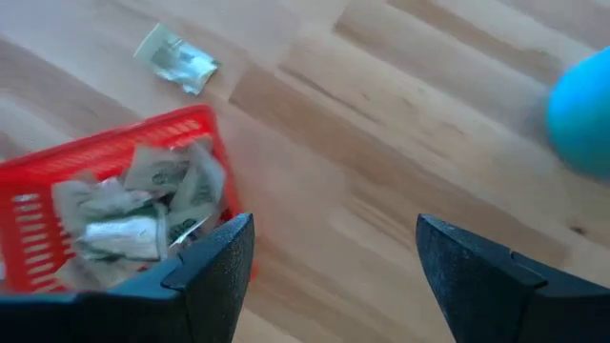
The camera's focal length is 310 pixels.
**To grasp the small pale green-and-white wrinkly packet at pixel column 181, row 63, what opening width is needed?**
35 millimeters

**distance the small pale green-and-white wrinkly packet at pixel column 181, row 63 and the red basket at pixel column 34, row 239**
165 millimeters

**Tell me the distance from the viewpoint to the red basket at pixel column 34, row 239.**
211 millimeters

